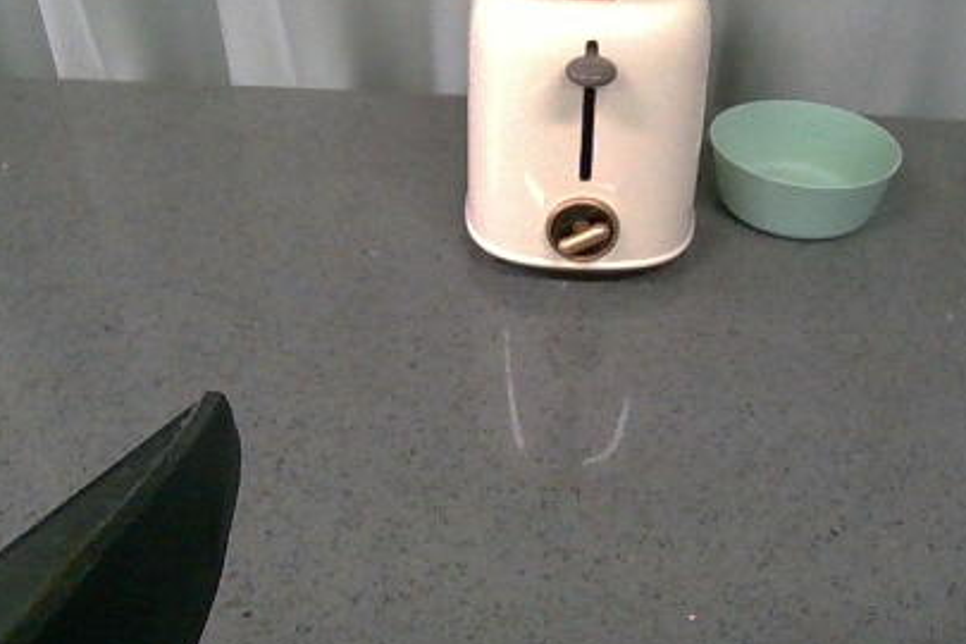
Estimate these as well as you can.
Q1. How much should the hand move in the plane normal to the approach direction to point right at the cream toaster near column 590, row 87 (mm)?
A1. right 25mm, down 104mm

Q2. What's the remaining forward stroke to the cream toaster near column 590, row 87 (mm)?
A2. ~367mm

